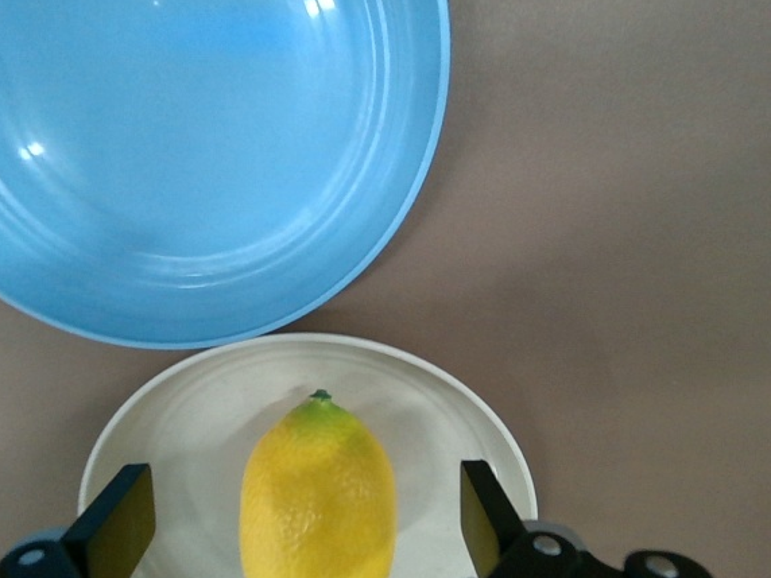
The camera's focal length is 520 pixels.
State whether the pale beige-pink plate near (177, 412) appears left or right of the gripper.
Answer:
left
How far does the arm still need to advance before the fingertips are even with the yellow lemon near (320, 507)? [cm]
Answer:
0.7
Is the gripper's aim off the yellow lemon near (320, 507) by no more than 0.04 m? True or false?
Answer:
True
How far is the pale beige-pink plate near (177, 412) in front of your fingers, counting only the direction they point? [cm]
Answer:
5.4
